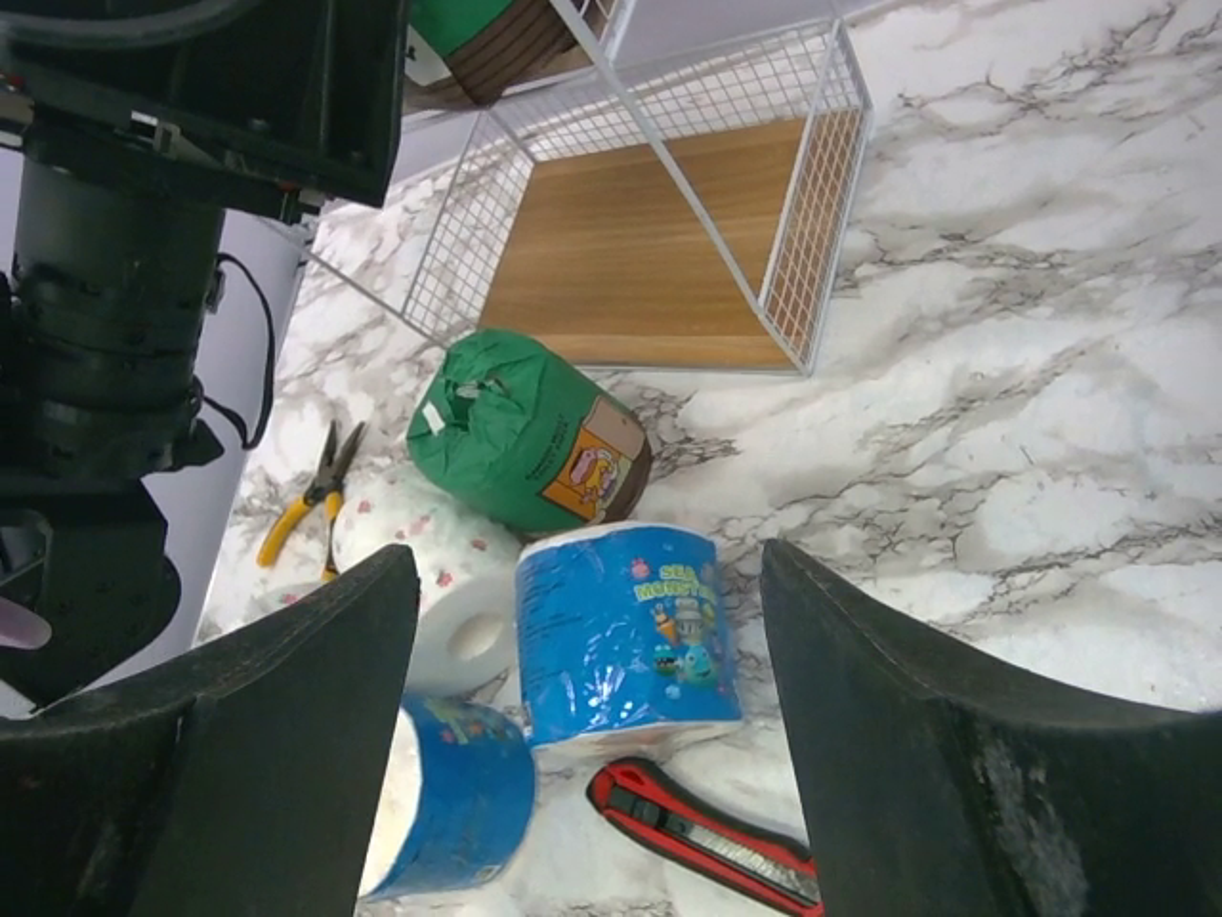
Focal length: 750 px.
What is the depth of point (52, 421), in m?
0.245
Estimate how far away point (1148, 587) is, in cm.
33.7
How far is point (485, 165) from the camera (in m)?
0.725
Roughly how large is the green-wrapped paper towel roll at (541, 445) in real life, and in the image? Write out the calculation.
Real size: about 15.1 cm
Endpoints: (431, 381), (637, 502)
Size in the image = sqrt((637 - 431)^2 + (502 - 381)^2) = 239 px
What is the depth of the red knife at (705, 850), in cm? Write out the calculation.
Real size: about 3.2 cm
Endpoints: (695, 870), (725, 815)
Size in the image = sqrt((725 - 695)^2 + (870 - 815)^2) = 63 px
Depth = focal length * real size / size in the image = 750 * 3.2 / 63 = 38.1 cm
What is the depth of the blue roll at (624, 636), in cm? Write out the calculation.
Real size: about 10.6 cm
Endpoints: (521, 651), (727, 622)
Size in the image = sqrt((727 - 521)^2 + (651 - 622)^2) = 208 px
Depth = focal length * real size / size in the image = 750 * 10.6 / 208 = 38.2 cm
